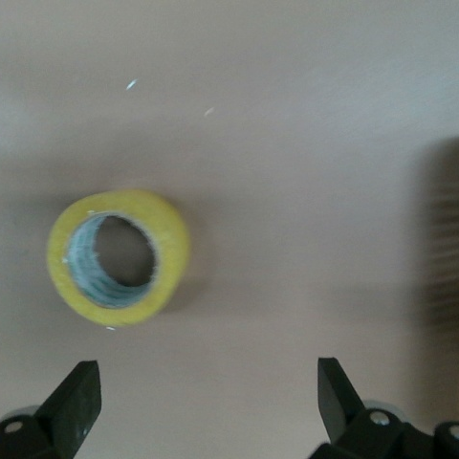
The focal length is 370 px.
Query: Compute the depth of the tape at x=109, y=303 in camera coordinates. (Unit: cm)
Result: The tape at x=109, y=303 sits about 30.2 centimetres away.
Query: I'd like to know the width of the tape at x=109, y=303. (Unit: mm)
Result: Roughly 110 millimetres.
